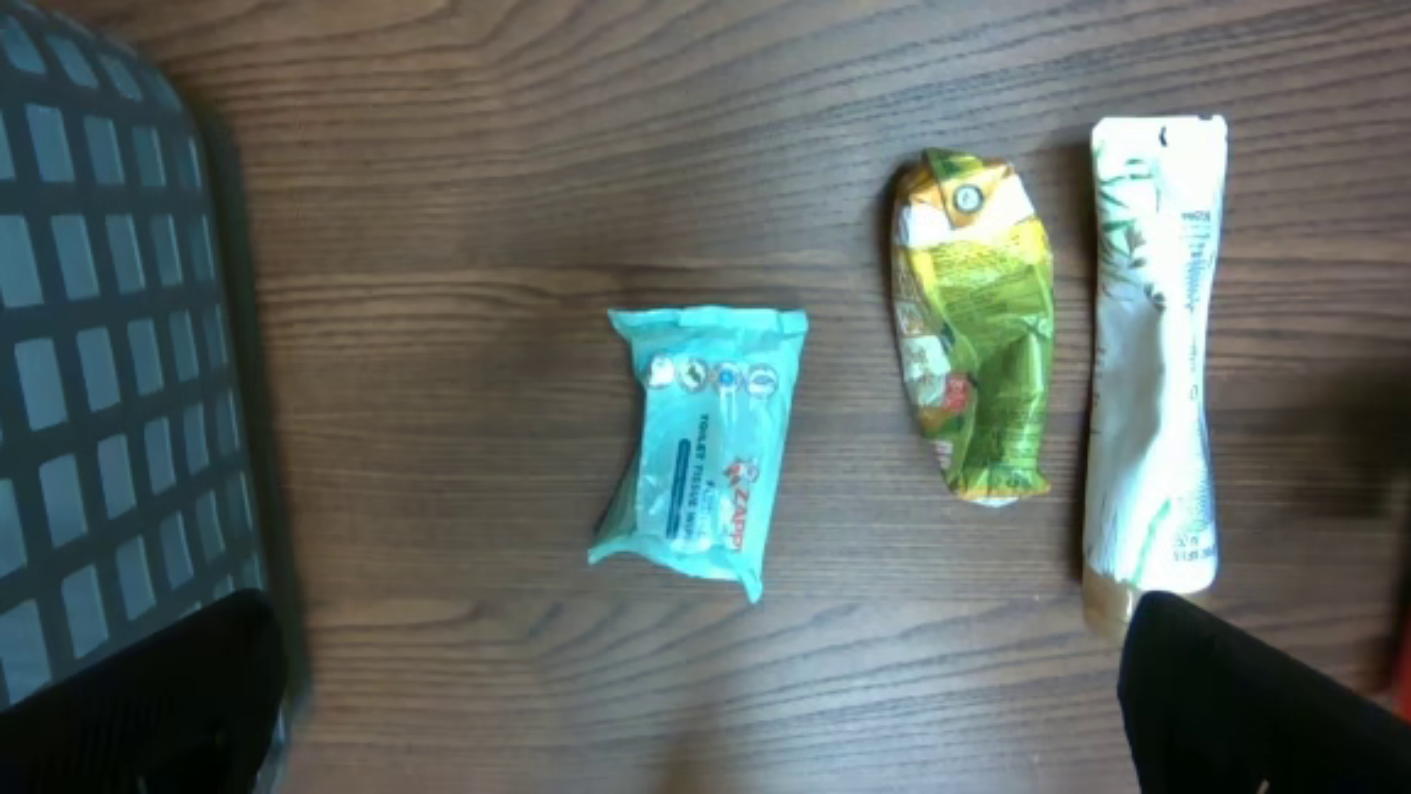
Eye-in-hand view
If you extend the line from the teal packet at pixel <716, 354> through the white tube beyond the white tube, does it keep heading left or right horizontally?
A. right
B. left
A
If the teal packet at pixel <716, 354> got shoved away from the green packet at pixel <971, 246>, would it move to the right from the camera's view?
A. no
B. yes
A
Viewing this photo on a small screen that starts at the top and scrolls down, which of the teal packet at pixel <716, 354> or the white tube comes into view first?
A. the teal packet
B. the white tube
A
Which side of the image, left or right, is nearer to the white tube?
A. right
B. left
A
